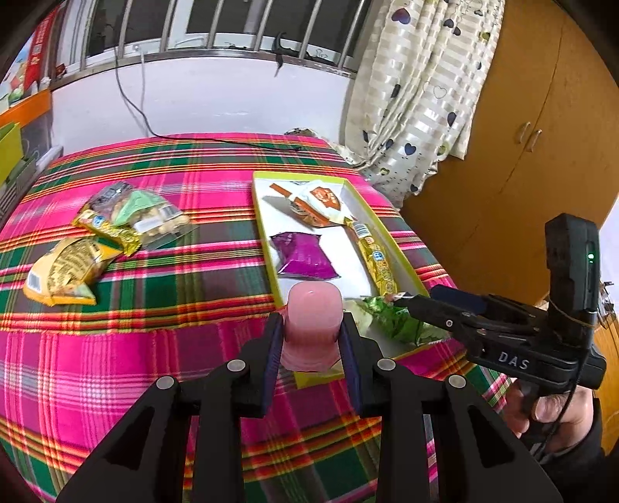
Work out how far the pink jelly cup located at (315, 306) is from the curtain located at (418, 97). Straight line: 0.83 m.
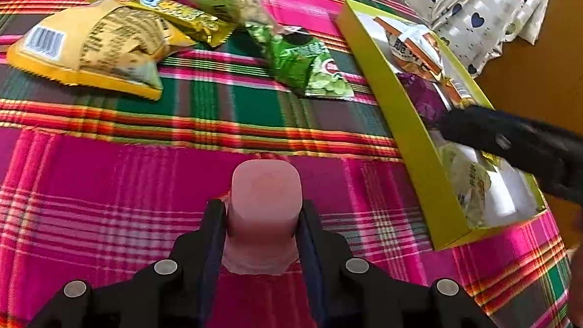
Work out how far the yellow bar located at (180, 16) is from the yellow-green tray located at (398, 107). Straight line: 0.19 m.
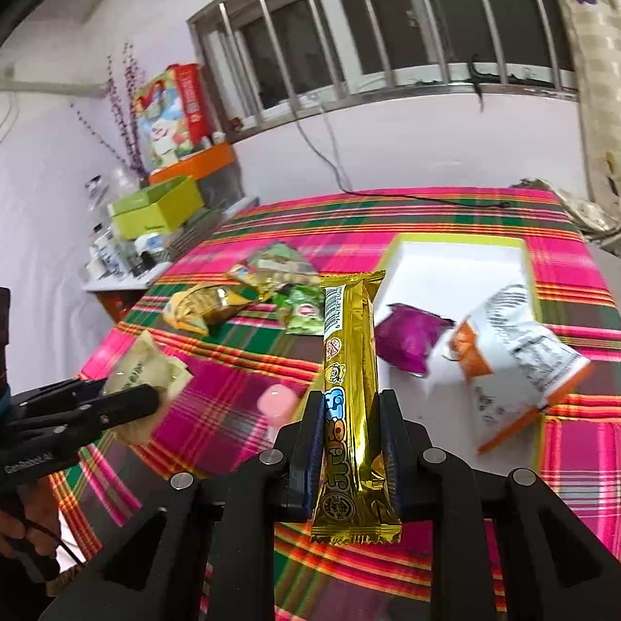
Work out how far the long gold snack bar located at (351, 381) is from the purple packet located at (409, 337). Straight line: 0.12 m.
